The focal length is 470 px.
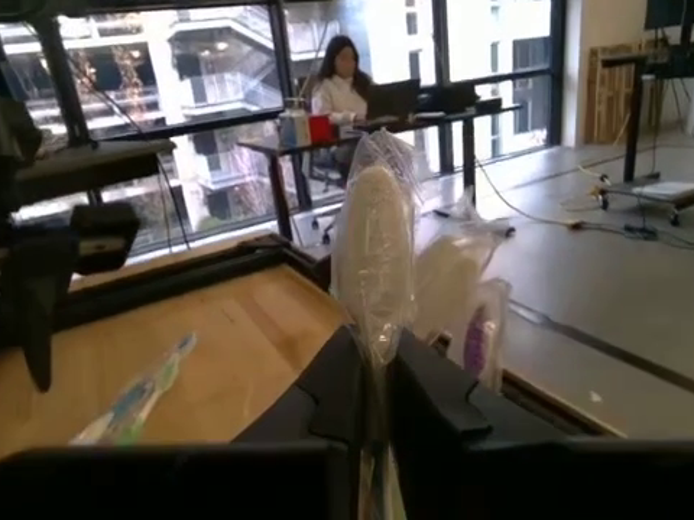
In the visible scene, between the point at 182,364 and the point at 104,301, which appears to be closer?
the point at 182,364

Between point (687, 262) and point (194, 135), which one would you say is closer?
point (687, 262)

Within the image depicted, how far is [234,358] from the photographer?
0.427 metres

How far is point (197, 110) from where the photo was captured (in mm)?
3245

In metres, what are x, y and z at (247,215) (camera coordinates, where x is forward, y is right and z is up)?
(3.571, -0.763, 0.338)

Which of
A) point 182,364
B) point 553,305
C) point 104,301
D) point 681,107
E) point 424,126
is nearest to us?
point 182,364

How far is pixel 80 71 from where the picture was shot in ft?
9.418

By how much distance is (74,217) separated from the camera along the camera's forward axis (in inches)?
10.35

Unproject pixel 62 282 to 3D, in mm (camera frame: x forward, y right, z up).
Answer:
(258, -161, -13)

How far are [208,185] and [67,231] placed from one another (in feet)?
10.829

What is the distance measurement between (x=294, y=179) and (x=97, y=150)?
2385 mm

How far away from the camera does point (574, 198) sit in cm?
331.6

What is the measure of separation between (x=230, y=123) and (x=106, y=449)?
357.1cm

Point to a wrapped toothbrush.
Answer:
(373, 246)

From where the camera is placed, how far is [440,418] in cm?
6.4

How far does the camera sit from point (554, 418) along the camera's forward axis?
296mm

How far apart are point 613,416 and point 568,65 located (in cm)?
404.3

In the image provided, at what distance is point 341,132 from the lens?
2388 mm
